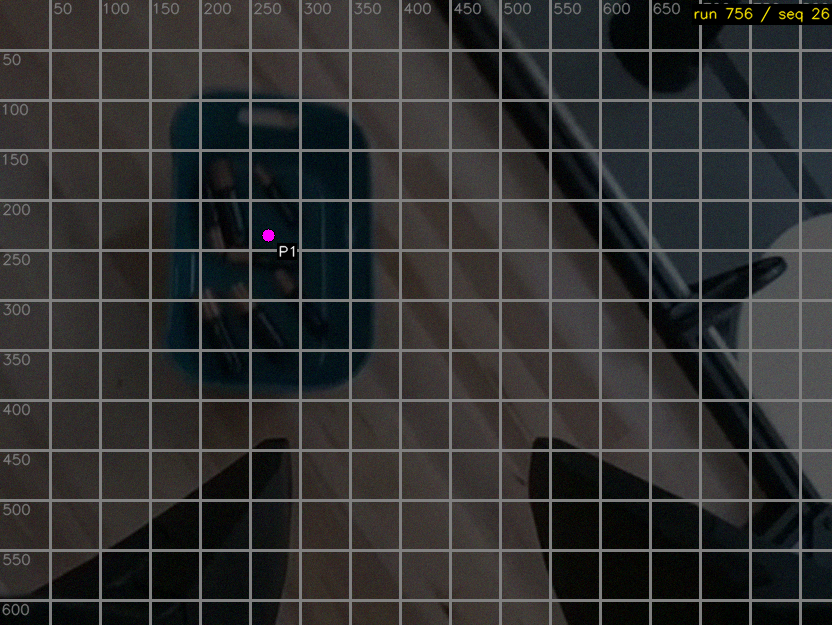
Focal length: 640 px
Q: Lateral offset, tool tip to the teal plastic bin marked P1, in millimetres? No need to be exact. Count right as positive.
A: -64
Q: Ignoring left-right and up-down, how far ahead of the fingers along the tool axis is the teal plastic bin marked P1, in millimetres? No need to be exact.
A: 286
